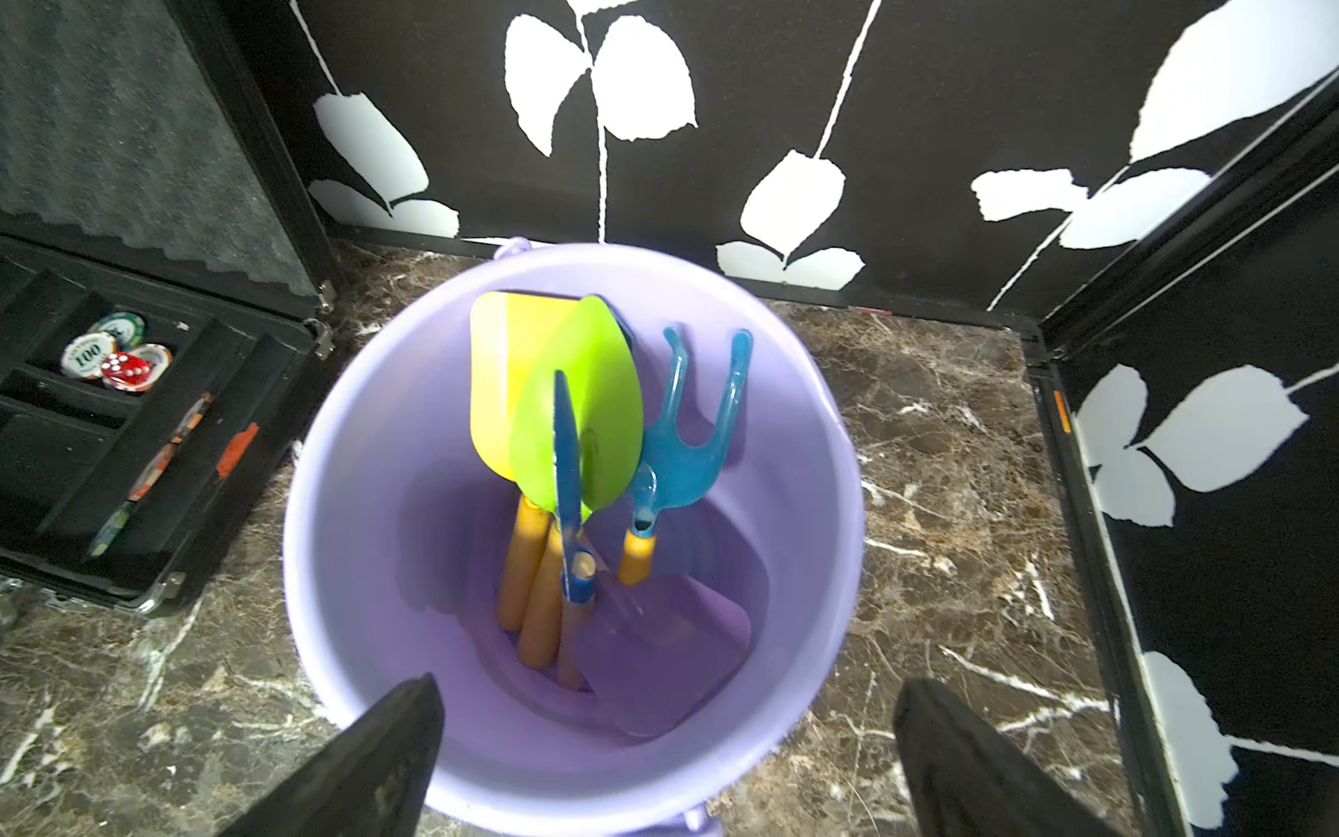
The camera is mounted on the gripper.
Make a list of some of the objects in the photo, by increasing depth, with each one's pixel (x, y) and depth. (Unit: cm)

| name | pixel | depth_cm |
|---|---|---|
| purple bucket | [397, 533] | 20.4 |
| yellow toy shovel | [510, 330] | 21.5 |
| purple toy shovel | [649, 651] | 22.0 |
| poker chip | [137, 370] | 34.5 |
| poker chip | [127, 328] | 37.0 |

